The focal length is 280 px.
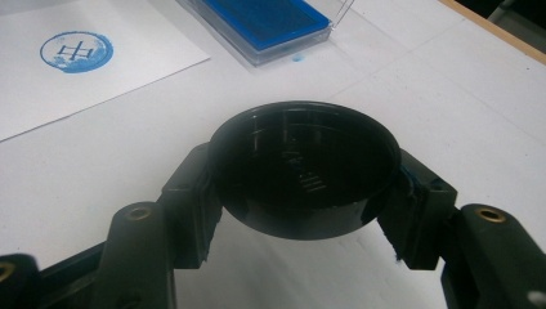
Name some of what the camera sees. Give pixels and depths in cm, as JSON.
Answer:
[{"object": "black cap", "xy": [303, 170], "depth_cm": 8.5}]

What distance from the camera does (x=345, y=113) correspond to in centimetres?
8.5

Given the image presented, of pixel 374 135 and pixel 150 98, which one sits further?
pixel 150 98

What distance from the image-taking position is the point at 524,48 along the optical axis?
38.2 cm

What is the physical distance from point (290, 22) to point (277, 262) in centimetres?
18.9

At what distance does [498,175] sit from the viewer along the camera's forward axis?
20.1 centimetres

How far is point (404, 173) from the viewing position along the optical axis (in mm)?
75

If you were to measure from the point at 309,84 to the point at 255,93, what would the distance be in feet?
0.149

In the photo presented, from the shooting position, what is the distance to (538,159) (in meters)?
0.221

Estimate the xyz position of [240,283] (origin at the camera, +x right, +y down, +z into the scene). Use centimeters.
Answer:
(-1.5, 5.9, 12.6)

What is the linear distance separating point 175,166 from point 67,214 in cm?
5.3

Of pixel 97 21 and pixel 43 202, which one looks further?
pixel 97 21

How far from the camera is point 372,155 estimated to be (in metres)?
0.083

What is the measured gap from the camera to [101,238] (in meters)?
0.125

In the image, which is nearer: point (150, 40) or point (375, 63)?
point (150, 40)

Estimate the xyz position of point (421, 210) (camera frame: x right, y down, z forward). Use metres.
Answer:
(0.037, 0.014, 0.069)

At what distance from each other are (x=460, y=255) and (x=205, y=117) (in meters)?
0.149

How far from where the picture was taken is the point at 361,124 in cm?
8.4
